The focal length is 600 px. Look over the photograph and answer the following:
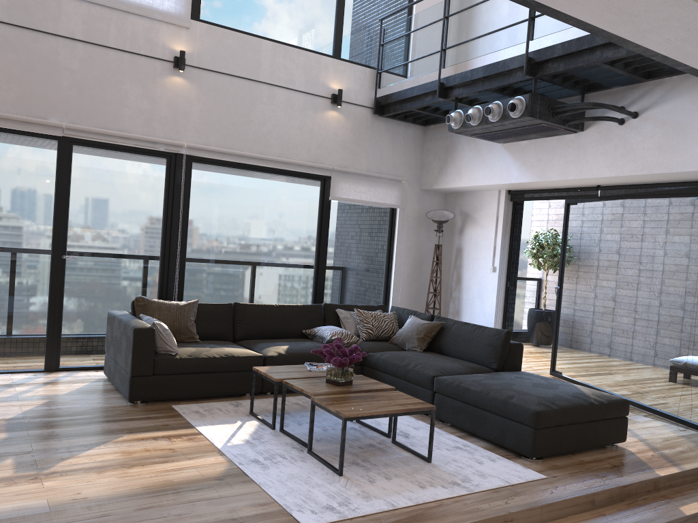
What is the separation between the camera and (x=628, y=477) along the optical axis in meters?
3.72

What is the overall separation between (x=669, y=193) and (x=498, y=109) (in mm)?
1616

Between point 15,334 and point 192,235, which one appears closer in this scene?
point 15,334

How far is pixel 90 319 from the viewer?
17.9 ft

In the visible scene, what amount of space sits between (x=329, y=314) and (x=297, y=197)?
4.38 ft

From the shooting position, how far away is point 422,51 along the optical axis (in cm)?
614

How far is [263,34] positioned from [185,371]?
3530 mm

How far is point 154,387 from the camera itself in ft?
14.8

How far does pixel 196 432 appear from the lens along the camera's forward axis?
3.93m

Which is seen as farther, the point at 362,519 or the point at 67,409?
the point at 67,409

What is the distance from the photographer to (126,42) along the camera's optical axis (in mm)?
5368

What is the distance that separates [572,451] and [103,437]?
9.91ft

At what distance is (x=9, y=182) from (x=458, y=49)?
413 centimetres

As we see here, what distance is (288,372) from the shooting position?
431cm

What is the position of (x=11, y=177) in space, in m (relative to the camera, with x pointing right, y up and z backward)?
(-2.81, 0.78, -5.03)

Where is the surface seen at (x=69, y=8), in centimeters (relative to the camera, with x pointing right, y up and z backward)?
(-236, 222, -511)

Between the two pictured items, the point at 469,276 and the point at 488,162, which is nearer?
the point at 488,162

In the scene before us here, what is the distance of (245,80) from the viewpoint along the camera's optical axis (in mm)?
5985

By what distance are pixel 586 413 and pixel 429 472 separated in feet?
4.16

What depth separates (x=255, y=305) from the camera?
5739mm

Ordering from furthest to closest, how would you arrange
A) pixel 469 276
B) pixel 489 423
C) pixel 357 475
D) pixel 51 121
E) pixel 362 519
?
pixel 469 276, pixel 51 121, pixel 489 423, pixel 357 475, pixel 362 519

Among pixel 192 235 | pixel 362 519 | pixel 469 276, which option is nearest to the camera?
pixel 362 519

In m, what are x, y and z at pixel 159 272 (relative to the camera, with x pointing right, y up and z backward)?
(-1.80, -0.01, -5.75)
